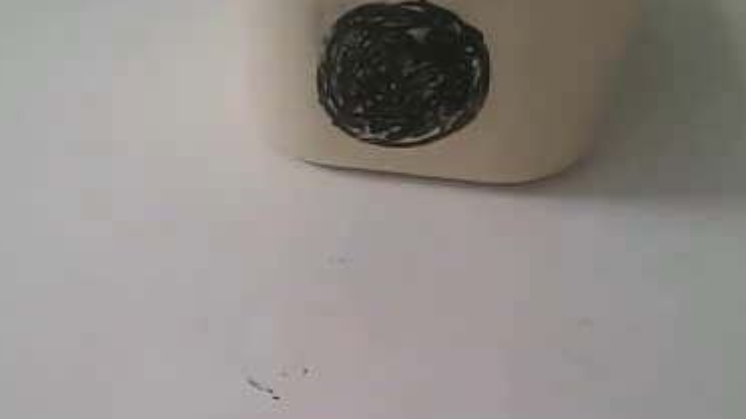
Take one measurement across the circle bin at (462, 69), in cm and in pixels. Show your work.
Real span: about 14.7 cm
Edge pixels: (245, 41), (624, 41)
Span in the image = 624 - 245 = 379 px
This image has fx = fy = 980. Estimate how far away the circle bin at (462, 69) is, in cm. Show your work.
Distance from the camera = focal length * real span / span in the image = 980 * 14.7 / 379 = 38.0 cm
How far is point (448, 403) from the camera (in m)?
0.329
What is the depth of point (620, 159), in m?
0.444
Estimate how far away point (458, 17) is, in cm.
35.9
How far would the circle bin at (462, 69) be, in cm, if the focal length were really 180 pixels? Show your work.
Distance from the camera = focal length * real span / span in the image = 180 * 14.7 / 379 = 7.0 cm
